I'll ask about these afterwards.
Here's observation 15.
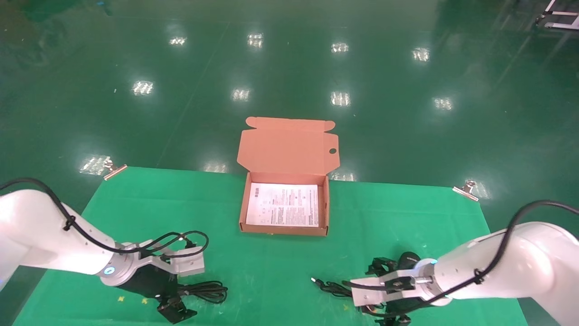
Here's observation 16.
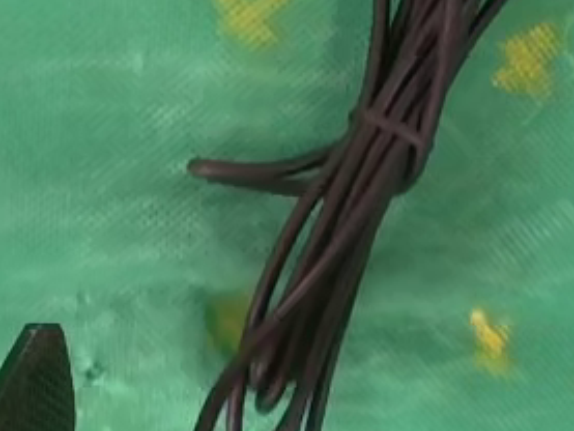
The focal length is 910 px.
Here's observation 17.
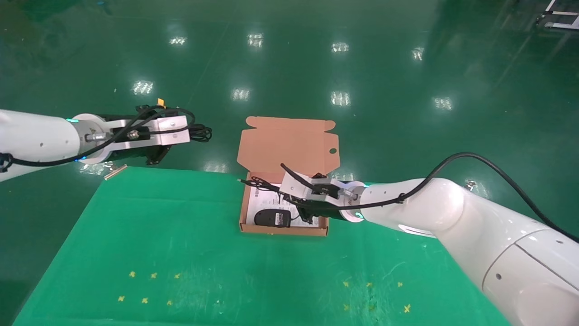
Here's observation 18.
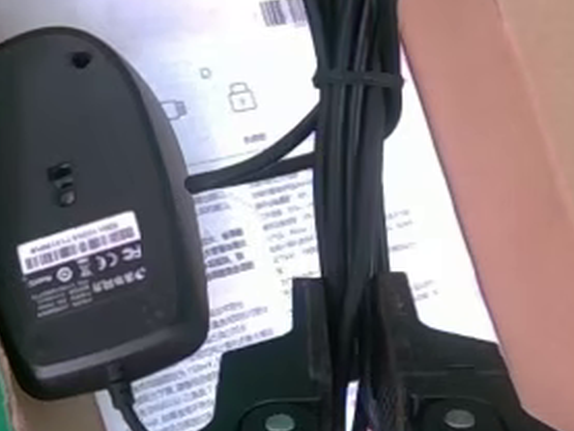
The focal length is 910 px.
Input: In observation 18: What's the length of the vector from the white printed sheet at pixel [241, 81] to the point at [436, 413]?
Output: It comes to 20.7 cm.
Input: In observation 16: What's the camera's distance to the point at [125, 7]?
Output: About 15.0 cm.
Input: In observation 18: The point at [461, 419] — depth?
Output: I'd say 11.2 cm.
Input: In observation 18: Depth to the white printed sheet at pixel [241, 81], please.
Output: Depth: 30.6 cm.
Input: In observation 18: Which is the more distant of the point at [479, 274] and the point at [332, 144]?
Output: The point at [479, 274] is the farther one.
